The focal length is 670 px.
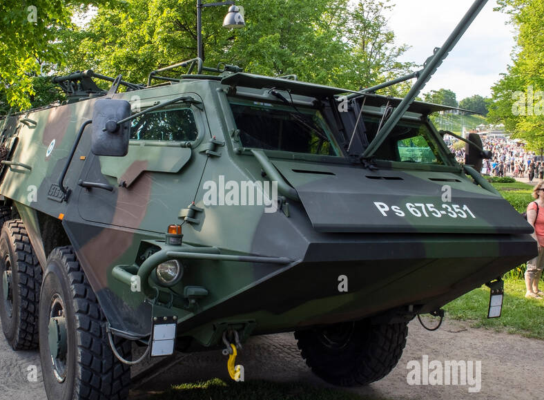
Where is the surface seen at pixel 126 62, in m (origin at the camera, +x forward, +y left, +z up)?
(17.18, 3.74, 3.53)

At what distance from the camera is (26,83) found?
11.5 metres

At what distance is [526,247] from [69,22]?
8.37m

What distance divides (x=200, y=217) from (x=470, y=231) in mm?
1508

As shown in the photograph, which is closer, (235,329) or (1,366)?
(235,329)

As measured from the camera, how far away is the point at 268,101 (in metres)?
4.20

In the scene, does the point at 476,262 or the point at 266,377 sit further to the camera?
the point at 266,377

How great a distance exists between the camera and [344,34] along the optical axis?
2735cm

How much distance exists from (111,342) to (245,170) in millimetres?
1324

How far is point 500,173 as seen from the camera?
46819 mm

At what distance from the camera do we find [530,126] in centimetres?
3158

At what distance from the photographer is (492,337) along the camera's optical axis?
280 inches

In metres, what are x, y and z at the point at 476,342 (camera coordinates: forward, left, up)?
(6.92, -2.10, -1.46)

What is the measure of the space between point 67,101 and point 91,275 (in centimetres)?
291

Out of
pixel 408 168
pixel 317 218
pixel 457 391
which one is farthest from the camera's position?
pixel 457 391

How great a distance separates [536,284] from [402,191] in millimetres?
5765

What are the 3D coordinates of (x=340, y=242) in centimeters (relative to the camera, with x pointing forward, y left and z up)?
(323, -33, -21)

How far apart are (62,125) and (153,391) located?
7.53 ft

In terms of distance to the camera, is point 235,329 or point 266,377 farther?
point 266,377

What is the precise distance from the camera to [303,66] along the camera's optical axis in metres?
18.7

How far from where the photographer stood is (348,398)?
5.04m

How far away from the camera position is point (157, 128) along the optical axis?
168 inches

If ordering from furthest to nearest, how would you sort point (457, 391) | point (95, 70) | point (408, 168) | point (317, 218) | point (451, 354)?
point (95, 70)
point (451, 354)
point (457, 391)
point (408, 168)
point (317, 218)
